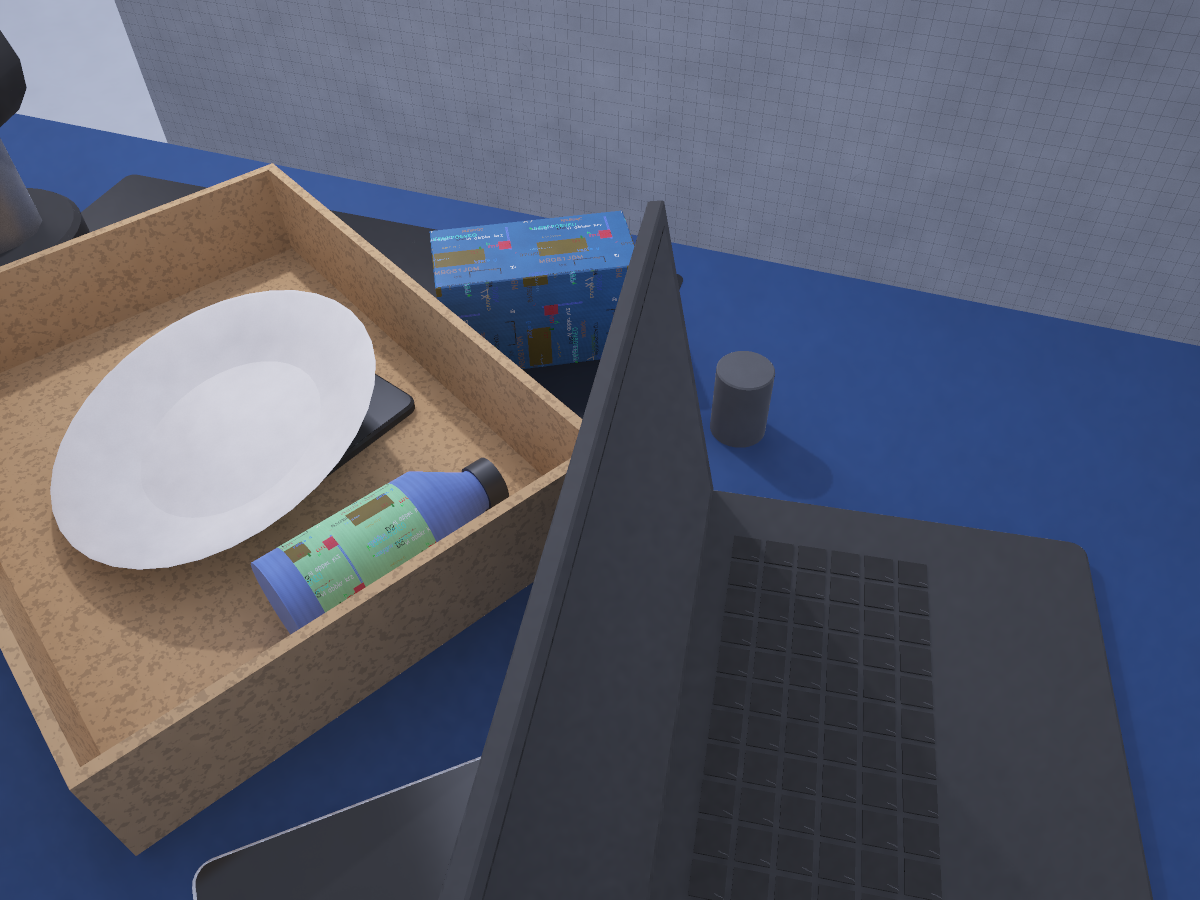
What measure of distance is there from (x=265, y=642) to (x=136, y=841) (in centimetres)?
11.6

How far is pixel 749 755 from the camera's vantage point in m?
0.46

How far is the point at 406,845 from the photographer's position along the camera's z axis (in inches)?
17.25

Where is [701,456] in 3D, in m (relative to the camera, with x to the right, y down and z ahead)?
(0.058, 0.004, 0.538)

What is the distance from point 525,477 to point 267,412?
0.17m

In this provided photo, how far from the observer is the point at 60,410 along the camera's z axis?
2.117ft

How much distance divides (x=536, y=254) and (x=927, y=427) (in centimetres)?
29.0

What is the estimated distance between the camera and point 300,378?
61.4 cm

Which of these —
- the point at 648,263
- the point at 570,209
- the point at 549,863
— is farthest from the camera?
the point at 570,209

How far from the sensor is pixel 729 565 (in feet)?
1.78

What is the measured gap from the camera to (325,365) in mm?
609

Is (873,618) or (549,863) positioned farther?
(873,618)

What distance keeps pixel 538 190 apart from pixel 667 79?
0.737ft

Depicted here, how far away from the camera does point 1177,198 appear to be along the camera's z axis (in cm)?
89.1

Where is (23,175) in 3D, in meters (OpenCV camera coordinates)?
(-0.531, -0.253, 0.862)

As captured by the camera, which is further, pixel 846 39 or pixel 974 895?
pixel 846 39

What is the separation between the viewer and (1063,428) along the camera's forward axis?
0.63 m

